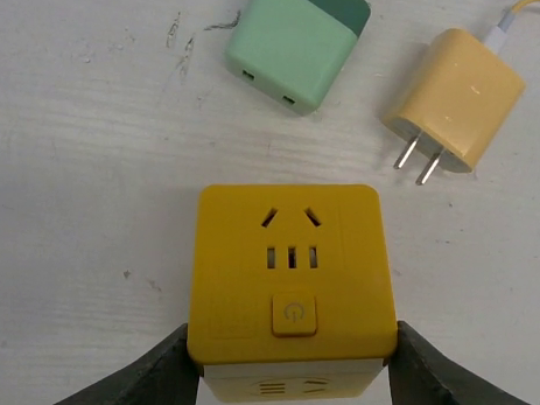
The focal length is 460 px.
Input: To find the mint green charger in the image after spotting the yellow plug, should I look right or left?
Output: left
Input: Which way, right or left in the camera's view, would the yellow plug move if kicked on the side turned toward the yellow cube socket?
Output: right
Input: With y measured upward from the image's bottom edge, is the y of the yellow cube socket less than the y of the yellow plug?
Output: yes
